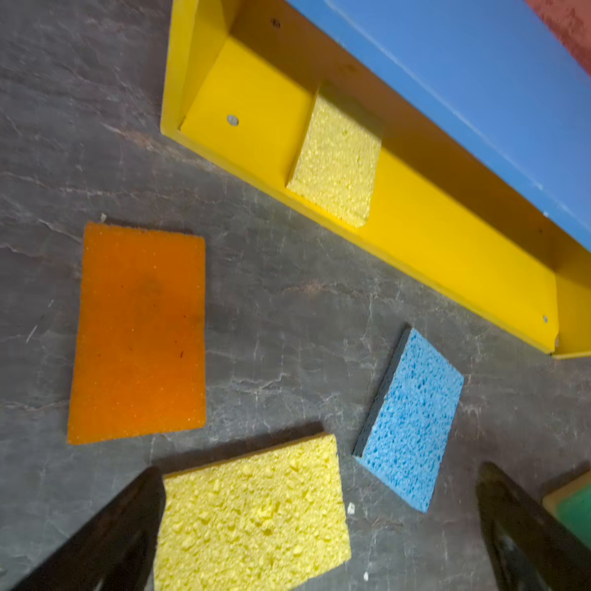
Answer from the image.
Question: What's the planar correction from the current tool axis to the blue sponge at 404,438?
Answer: Right: 7.0 cm, down: 13.7 cm.

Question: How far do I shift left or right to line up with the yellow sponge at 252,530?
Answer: Left: 4.1 cm.

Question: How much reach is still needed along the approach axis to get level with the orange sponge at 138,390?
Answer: 8.1 cm.

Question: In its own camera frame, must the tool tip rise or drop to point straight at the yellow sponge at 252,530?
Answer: Down.

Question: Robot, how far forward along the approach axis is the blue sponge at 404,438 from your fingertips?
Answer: 13.3 cm.

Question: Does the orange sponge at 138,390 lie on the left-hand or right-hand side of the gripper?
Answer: Left.

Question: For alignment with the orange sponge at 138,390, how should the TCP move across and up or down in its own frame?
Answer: Left: 10.2 cm, down: 4.2 cm.

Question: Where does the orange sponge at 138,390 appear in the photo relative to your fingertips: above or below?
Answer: Above.

